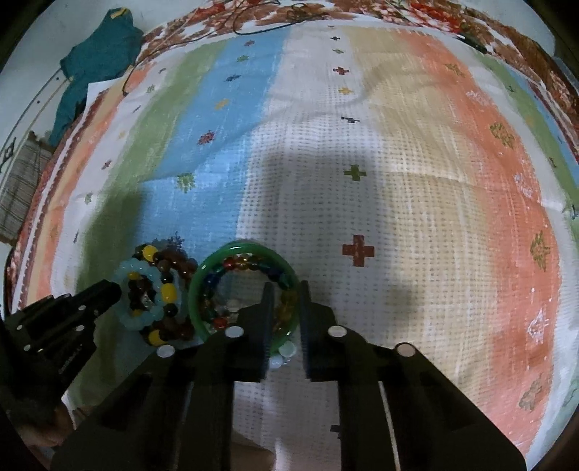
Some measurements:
Determine whether the spot at pixel <276, 358> or the spot at pixel <287, 91> is closer to the camera. Answer: the spot at pixel <276, 358>
How far away from the viewer does the coloured beads seen at <238, 261> sit? Answer: roughly 139 millimetres
distance from camera to the spot at pixel <347, 254>? Answer: roughly 134 millimetres
the spot at pixel <376, 166> or the spot at pixel <249, 378> nearer to camera Answer: the spot at pixel <249, 378>
What's the distance to the spot at pixel <404, 141> from the camera position? Answer: roughly 154 millimetres
how far the coloured beads seen at <238, 261> from the spot at pixel <347, 254> Answer: roughly 69 millimetres
